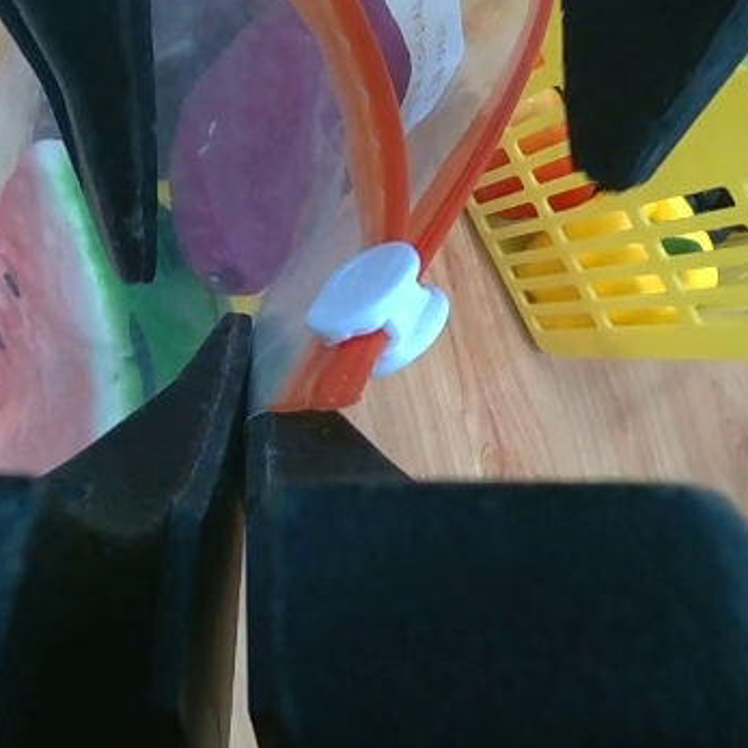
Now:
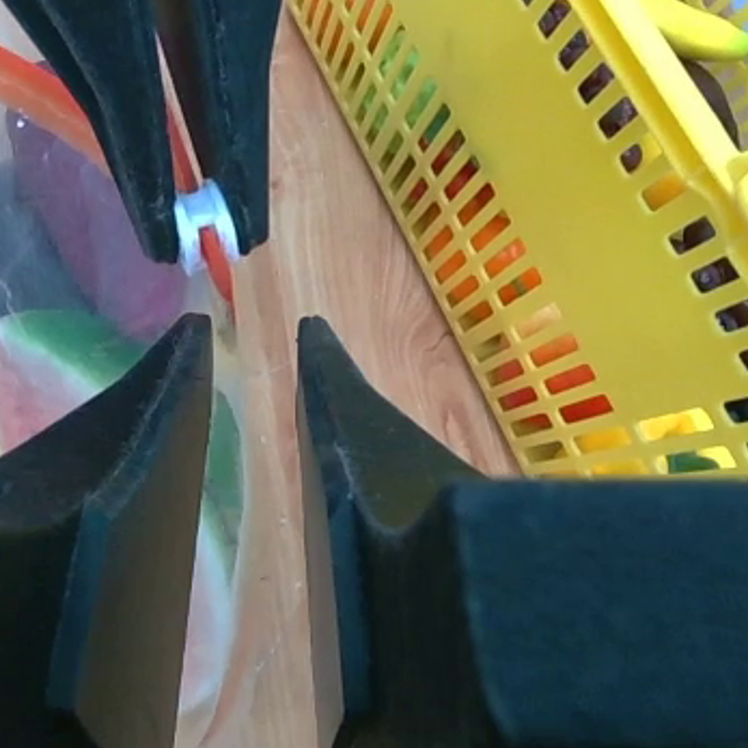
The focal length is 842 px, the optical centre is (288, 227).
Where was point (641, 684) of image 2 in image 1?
on the gripper
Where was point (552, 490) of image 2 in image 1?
on the gripper
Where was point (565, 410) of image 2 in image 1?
[554, 199]
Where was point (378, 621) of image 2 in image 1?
on the gripper
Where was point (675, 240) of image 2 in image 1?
hidden
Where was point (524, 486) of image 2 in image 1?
on the gripper
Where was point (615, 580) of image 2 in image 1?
on the gripper
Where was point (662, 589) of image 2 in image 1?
on the gripper
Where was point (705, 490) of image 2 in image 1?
on the gripper
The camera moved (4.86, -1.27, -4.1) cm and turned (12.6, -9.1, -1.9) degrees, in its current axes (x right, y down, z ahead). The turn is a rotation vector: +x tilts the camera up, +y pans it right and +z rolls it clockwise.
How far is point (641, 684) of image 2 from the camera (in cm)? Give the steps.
Same point in image 1: it moves with the camera, so can't triangulate
Estimated depth ≈ 2.9 cm
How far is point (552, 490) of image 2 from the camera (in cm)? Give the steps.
Same point in image 1: it moves with the camera, so can't triangulate
Estimated depth ≈ 3.4 cm
